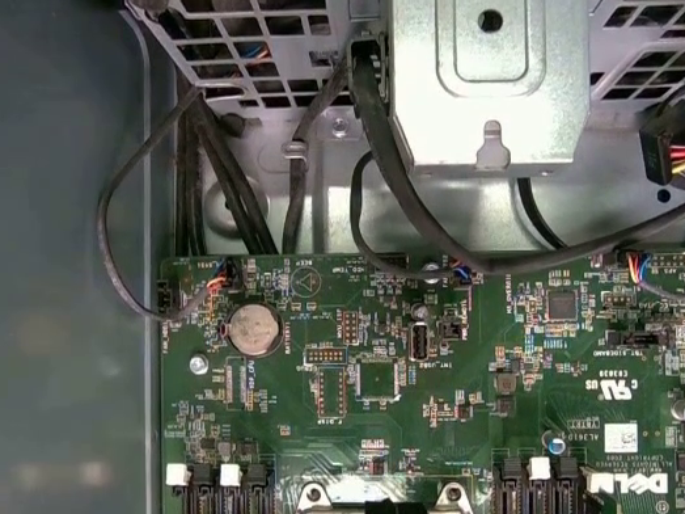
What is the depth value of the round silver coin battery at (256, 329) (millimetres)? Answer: 204 millimetres
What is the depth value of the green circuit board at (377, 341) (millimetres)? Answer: 209 millimetres
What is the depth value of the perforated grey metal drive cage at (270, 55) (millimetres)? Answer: 176 millimetres
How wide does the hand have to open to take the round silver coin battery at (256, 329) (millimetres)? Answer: 22 millimetres
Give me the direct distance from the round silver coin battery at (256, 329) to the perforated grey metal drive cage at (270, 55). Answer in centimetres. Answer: 9.9 centimetres
